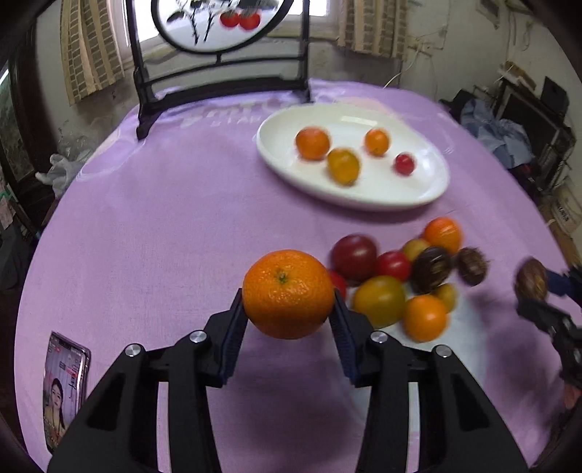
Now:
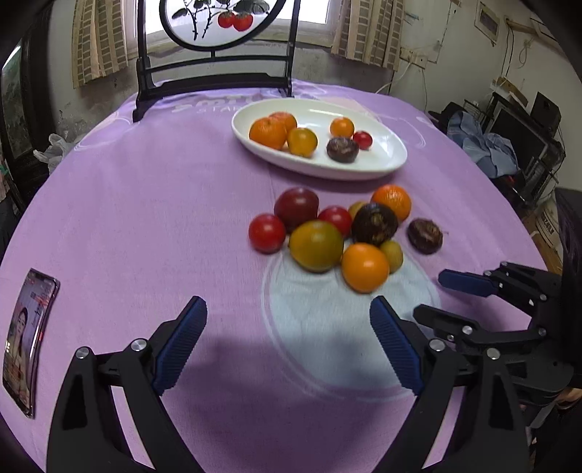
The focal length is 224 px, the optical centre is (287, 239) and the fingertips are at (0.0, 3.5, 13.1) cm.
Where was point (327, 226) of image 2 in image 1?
[391, 281]
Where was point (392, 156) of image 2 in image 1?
[434, 177]
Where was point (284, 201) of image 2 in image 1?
[342, 253]
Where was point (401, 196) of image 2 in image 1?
[452, 229]
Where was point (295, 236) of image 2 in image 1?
[360, 295]
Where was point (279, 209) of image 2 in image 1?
[337, 260]
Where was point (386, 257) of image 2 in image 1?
[444, 303]
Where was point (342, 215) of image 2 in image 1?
[400, 261]
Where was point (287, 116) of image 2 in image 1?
[318, 133]
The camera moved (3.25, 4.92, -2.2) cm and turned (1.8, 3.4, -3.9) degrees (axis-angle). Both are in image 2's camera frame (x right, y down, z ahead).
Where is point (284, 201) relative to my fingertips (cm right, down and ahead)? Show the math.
Same point in image 1: (342, 253)
Lens distortion: small
With the camera's turn undone = (342, 253) rotated by (-1.8, -3.4, 3.9) degrees = (327, 263)
Disparity in y = 263 − 201 = 62 px
Pixels from centre = 263 − 239 = 24 px
Depth = (focal length × move down − pixels from centre × move ahead) ÷ disparity = (224 × 4.92 − 24 × (-2.2)) ÷ 62 = (1102.08 − (-52.8)) ÷ 62 = 1154.88 ÷ 62 = 18.6 cm
Right of the camera = (x − centre x) × depth ÷ focal length = (284 − 287) × 18.6 ÷ 224 = -0.2 cm
Down from the camera = (y − centre y) × depth ÷ focal length = (201 − 239) × 18.6 ÷ 224 = -3.2 cm
From the fingertips = (right, down, depth) − fingertips = (-0.2, -3.2, 18.6) − (0.0, 3.5, 13.1) = (-0.2, -6.7, 5.5) cm
If I closed now, would that point be between the fingertips? no
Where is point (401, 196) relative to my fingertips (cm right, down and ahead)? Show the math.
Same point in image 1: (452, 229)
Lens distortion: too large to triangulate
Depth ≈ 19.5 cm
Right of the camera ≈ 11.0 cm
Down from the camera ≈ -4.2 cm
From the fingertips = (right, down, depth) − fingertips = (11.0, -4.2, 19.5) − (0.0, 3.5, 13.1) = (11.0, -7.7, 6.4) cm
If I closed now, would that point be between the fingertips? no
